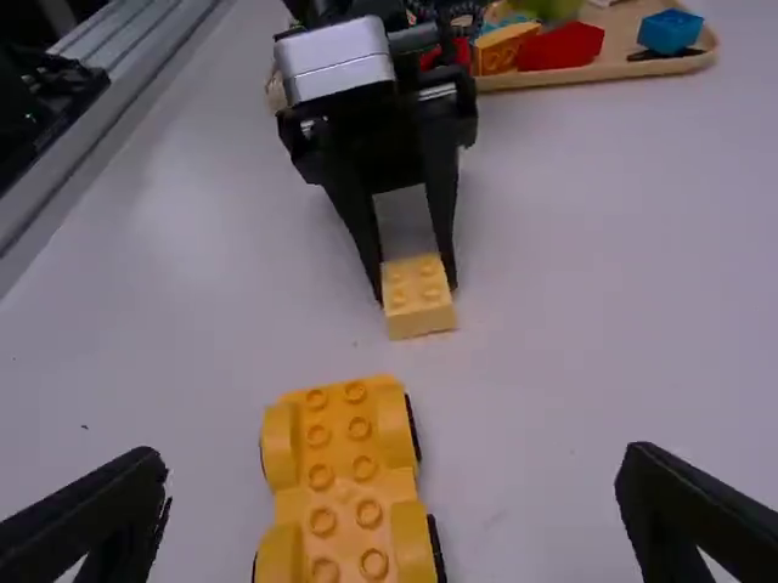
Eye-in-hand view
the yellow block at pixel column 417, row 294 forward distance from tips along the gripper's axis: 0.137 m
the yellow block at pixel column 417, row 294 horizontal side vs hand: Right
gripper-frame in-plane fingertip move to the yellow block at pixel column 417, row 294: 0.012 m right and 0.026 m down
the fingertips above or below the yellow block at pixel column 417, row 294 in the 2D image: Below
